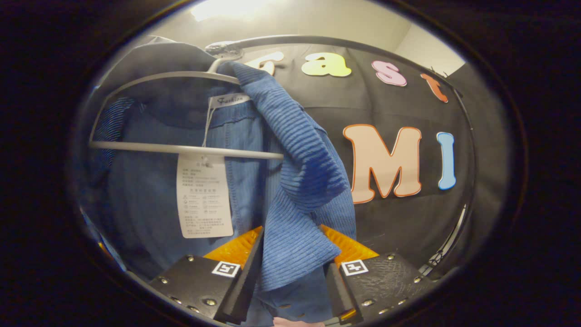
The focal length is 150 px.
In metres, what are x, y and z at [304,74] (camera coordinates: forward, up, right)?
(0.548, 0.490, 0.061)

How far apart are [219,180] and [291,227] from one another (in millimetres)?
79

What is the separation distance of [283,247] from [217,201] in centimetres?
7.8

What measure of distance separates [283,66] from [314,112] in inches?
15.15

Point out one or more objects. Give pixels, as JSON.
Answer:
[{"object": "white hanger", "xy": [181, 149]}]

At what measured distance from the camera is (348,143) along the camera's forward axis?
1.545 feet

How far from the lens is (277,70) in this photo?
1.904 feet

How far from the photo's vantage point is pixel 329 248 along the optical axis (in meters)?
0.080

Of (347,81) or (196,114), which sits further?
(347,81)

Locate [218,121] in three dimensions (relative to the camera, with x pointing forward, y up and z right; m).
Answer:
(0.129, 0.054, -0.075)

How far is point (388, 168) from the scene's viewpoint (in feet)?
1.442

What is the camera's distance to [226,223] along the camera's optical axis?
4.85 inches

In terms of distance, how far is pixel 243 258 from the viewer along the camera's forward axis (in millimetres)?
72

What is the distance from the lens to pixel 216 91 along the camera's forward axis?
122mm

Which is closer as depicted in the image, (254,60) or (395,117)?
(395,117)

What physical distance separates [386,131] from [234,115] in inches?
20.91

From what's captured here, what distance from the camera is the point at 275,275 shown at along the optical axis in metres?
0.071

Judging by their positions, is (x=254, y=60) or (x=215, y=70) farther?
(x=254, y=60)
